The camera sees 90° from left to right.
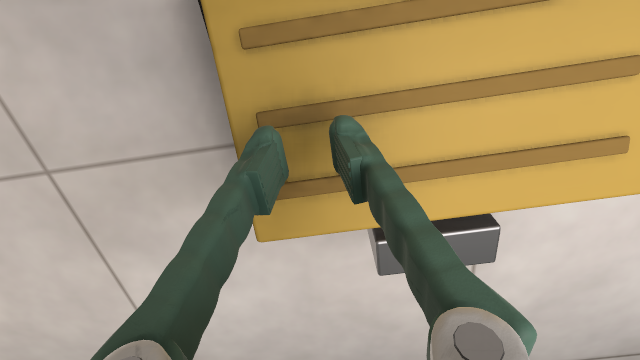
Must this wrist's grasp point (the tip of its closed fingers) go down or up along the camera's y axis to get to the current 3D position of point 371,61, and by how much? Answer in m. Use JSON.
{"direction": "up", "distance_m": 0.056}

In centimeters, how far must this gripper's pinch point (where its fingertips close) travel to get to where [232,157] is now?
20.5

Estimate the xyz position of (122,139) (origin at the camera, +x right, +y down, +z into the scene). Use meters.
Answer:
(-0.214, -0.044, 0.346)

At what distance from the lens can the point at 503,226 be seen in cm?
41.6

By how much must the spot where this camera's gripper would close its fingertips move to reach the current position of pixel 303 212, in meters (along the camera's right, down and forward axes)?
(-0.005, 0.041, 0.055)

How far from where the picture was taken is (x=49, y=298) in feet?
1.526

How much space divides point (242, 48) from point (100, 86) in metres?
0.210

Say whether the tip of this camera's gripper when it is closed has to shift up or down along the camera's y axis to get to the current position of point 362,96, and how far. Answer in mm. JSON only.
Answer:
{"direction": "up", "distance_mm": 36}

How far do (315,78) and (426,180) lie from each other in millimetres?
102

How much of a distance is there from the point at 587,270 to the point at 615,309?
0.388 feet

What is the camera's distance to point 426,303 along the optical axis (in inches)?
3.58

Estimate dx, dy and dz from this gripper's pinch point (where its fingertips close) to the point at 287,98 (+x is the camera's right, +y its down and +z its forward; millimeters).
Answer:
(-14, -35, 30)

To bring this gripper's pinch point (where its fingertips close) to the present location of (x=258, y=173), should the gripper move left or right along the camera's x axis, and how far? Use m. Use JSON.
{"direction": "left", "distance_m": 0.020}

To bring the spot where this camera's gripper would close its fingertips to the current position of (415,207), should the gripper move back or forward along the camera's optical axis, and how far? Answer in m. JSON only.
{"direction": "back", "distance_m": 0.069}

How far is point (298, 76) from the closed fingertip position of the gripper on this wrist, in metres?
0.055

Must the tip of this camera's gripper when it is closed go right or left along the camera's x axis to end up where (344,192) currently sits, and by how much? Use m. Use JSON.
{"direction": "right", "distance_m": 0.024}

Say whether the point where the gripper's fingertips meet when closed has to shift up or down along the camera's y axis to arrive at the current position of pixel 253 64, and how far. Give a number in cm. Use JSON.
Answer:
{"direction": "up", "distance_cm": 5.5}

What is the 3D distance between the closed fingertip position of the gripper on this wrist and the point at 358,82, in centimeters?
6.0

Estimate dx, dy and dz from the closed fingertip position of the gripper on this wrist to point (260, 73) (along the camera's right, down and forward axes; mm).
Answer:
(-31, -50, 26)

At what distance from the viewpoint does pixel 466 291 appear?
0.079 m
